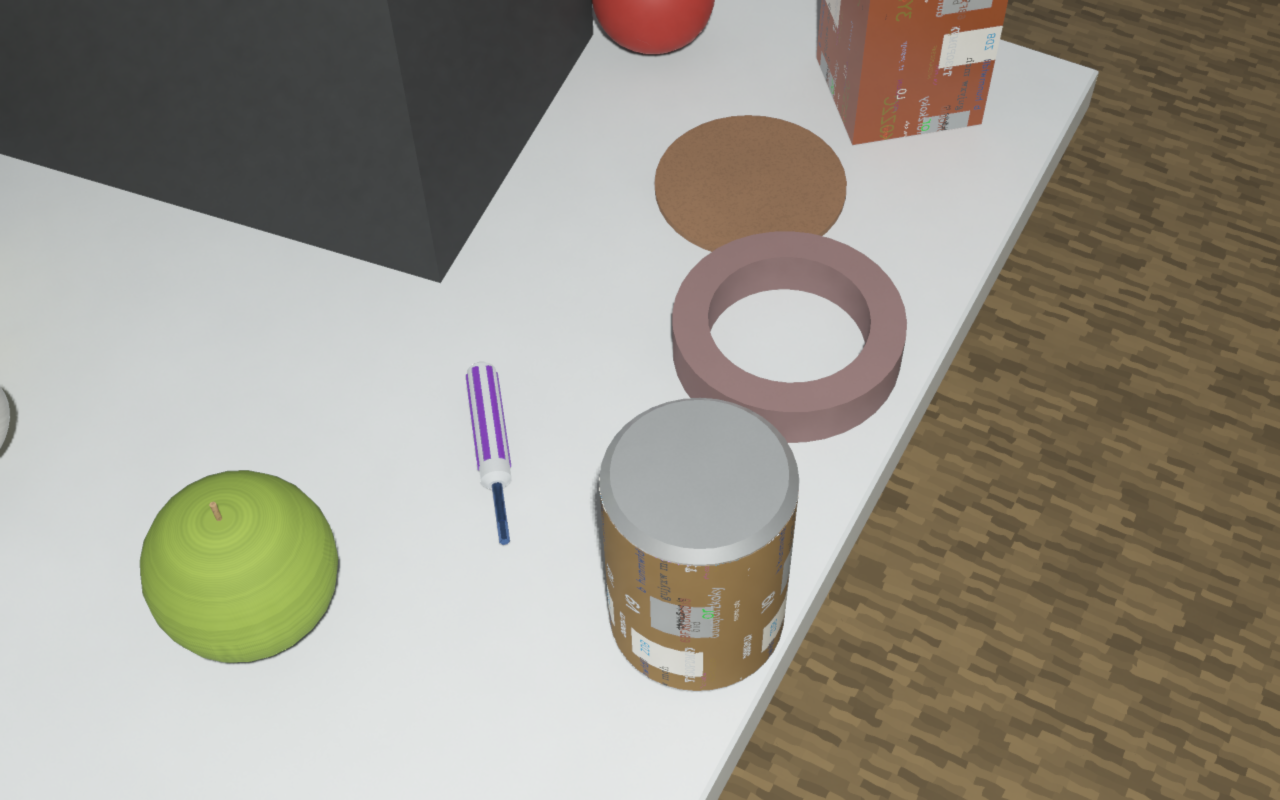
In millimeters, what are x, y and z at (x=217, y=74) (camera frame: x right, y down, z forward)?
(-194, -149, 708)

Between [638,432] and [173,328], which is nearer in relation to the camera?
[638,432]

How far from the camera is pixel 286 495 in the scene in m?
0.621

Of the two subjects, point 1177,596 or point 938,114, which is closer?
point 938,114

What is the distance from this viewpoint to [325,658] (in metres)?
0.648

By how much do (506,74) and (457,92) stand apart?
0.188ft

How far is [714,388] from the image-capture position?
69.8 centimetres

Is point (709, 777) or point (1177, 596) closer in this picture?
point (709, 777)

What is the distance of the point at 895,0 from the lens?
747 mm

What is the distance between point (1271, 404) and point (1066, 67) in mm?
1117

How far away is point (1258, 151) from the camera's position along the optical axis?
6.823 feet

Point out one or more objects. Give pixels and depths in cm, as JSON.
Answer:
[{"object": "screwdriver", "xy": [490, 437], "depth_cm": 69.6}, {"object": "can", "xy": [698, 541], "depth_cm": 55.0}]

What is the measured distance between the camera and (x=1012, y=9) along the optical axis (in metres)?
2.263

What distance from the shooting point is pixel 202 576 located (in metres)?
0.595

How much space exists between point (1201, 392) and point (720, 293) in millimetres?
1271

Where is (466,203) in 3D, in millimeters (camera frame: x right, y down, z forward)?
(-87, -98, 772)

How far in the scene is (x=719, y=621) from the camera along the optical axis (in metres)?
0.584

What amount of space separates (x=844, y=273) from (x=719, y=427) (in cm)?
18.6
